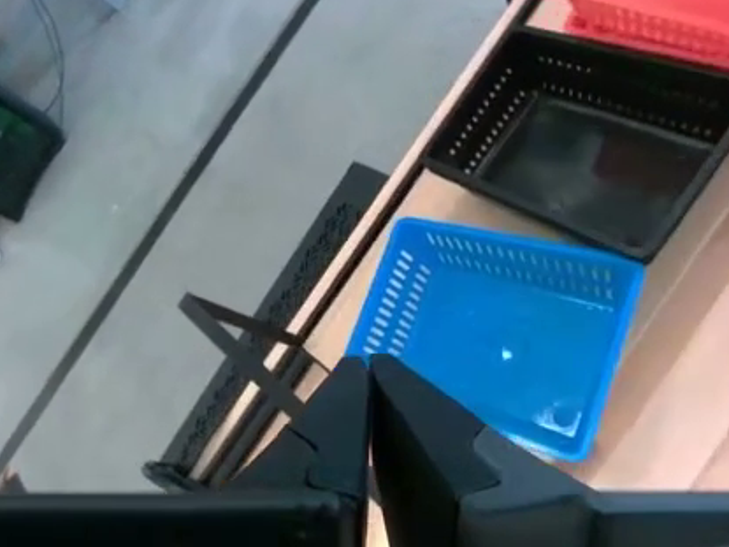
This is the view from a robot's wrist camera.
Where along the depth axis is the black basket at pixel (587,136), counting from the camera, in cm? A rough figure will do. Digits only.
41
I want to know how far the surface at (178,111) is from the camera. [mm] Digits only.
2157
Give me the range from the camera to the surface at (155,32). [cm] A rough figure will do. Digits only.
242
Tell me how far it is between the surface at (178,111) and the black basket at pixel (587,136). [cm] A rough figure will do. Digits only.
203
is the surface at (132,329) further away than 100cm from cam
yes
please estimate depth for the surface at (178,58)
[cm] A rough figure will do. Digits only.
228
